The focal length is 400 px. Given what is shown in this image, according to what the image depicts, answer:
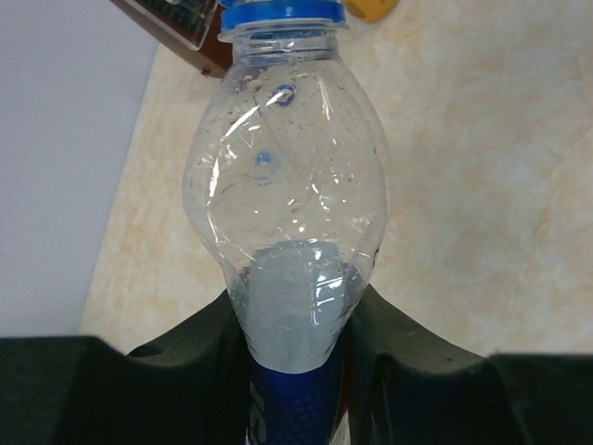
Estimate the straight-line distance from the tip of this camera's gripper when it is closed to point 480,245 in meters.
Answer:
0.18

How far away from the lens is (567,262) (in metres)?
0.24

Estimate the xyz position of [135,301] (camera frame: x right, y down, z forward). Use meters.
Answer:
(-0.231, 0.114, 0.576)

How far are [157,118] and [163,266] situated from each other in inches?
9.83

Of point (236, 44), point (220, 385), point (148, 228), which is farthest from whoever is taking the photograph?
point (148, 228)

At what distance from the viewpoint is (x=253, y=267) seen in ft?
0.29

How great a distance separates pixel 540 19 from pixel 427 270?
0.20m

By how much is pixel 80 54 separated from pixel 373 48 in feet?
1.58

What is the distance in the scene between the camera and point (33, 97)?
0.58 metres

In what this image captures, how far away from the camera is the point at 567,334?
23.8 cm

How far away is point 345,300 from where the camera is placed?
0.09 m

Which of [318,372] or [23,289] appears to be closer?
[318,372]

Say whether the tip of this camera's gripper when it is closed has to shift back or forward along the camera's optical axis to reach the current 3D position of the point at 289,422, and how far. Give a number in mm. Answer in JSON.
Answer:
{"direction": "back", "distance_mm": 49}

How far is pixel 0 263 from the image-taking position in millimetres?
593

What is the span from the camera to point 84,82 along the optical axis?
62.8 cm

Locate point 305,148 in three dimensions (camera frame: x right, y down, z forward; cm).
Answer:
(0.2, -1.6, 8.9)

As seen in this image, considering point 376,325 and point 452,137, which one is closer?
point 376,325

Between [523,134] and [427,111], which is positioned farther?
[427,111]

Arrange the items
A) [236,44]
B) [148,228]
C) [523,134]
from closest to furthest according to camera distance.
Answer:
[236,44], [523,134], [148,228]

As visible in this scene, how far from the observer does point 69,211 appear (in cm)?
64.7

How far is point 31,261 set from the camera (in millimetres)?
622

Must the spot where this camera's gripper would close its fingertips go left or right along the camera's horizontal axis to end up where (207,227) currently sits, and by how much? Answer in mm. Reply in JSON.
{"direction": "left", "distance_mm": 22}

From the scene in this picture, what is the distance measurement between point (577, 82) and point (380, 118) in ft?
0.48

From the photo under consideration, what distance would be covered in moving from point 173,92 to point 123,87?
0.11 meters

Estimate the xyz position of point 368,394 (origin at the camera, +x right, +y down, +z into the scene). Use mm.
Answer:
(16, 39, 91)

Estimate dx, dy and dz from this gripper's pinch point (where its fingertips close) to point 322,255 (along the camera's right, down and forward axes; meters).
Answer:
(0.004, -0.012, -0.060)

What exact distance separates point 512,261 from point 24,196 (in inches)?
25.54
